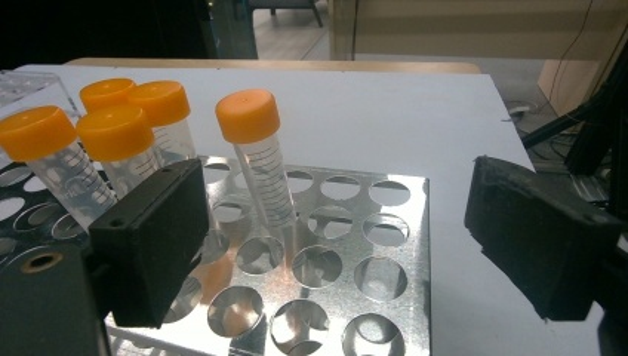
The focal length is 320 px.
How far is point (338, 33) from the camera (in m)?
1.563
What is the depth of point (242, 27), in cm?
196.0
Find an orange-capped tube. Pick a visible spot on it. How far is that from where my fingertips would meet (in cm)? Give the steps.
Where the fingertips would meet: pixel (339, 196), depth ≈ 11.2 cm
Orange-capped tube: pixel (248, 113), depth ≈ 10.6 cm
Forward = object depth − fingertip depth = 10.6 − 11.2 = -0.6 cm
Right of the fingertips ≈ -3.0 cm
Down from the fingertips ≈ -2.8 cm
Straight-line distance = √(forward² + right² + down²) = √((-0.6)² + (-3.0)² + (-2.8)²) = 4.1 cm
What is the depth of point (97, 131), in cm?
9.8
